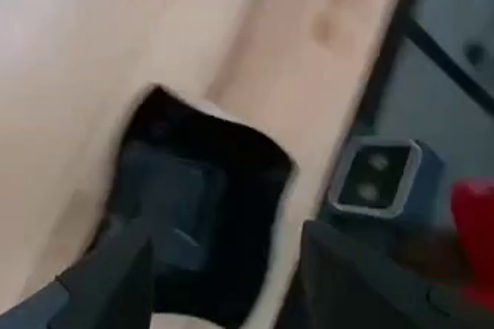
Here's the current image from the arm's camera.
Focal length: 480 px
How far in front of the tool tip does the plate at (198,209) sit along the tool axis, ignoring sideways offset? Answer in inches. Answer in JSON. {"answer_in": 4.6}
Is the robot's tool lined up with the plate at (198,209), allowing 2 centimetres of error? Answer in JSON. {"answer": false}
